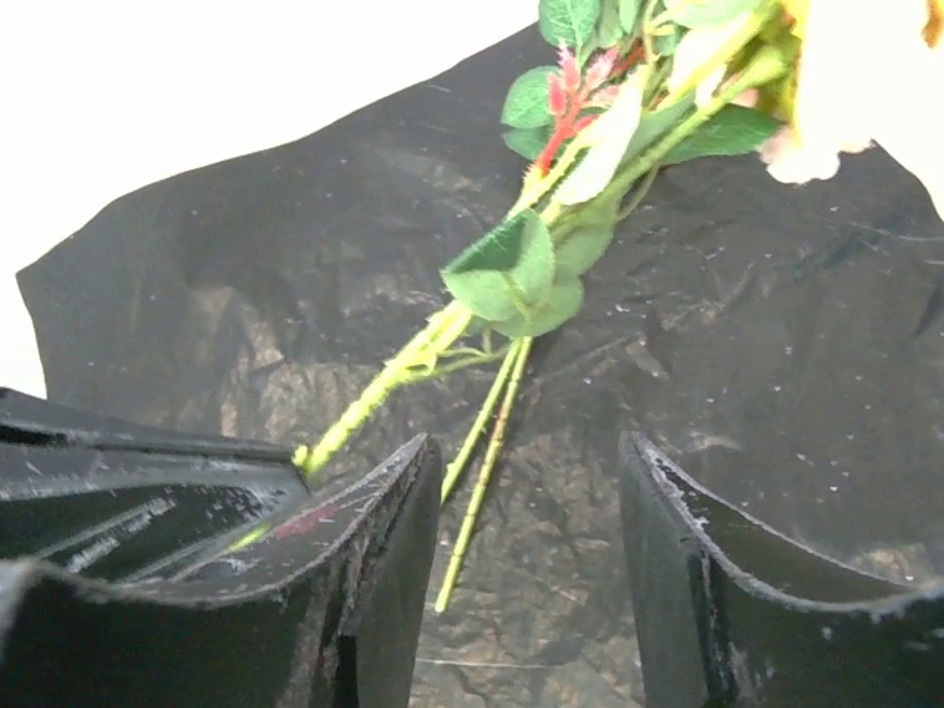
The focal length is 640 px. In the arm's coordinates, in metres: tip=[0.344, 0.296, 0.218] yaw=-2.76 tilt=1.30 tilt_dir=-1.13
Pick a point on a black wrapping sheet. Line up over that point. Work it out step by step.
Black wrapping sheet: pixel (856, 376)
Where the gripper would land: (607, 554)
Offset right in the image ≈ 0.134 m
Offset up in the image ≈ 0.085 m
Image right, in the arm's axes = (cos(yaw), sin(yaw)) = (cos(-2.76), sin(-2.76)) = (-0.928, -0.372)
Image up, in the arm's axes = (-sin(yaw), cos(yaw)) = (0.372, -0.928)
Move = offset right × image right + offset up × image up = 0.134 × (-0.928, -0.372) + 0.085 × (0.372, -0.928) = (-0.093, -0.129) m
Target = tip + move = (0.344, 0.296) + (-0.093, -0.129) = (0.251, 0.167) m
Distance to move = √((-0.093)² + (-0.129)²) = 0.159 m
Lined up to begin with (within 0.02 m)? 0.159 ≥ 0.02, so no
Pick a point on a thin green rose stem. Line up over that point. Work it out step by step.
Thin green rose stem: pixel (516, 357)
Where the gripper would land: (607, 554)
Offset right in the image ≈ -0.048 m
Offset up in the image ≈ 0.110 m
Image right, in the arm's axes = (cos(yaw), sin(yaw)) = (cos(-2.76), sin(-2.76)) = (-0.928, -0.372)
Image up, in the arm's axes = (-sin(yaw), cos(yaw)) = (0.372, -0.928)
Move = offset right × image right + offset up × image up = -0.048 × (-0.928, -0.372) + 0.110 × (0.372, -0.928) = (0.085, -0.084) m
Target = tip + move = (0.344, 0.296) + (0.085, -0.084) = (0.429, 0.212) m
Distance to move = √(0.085² + (-0.084)²) = 0.120 m
Lined up to begin with (within 0.02 m)? 0.120 ≥ 0.02, so no
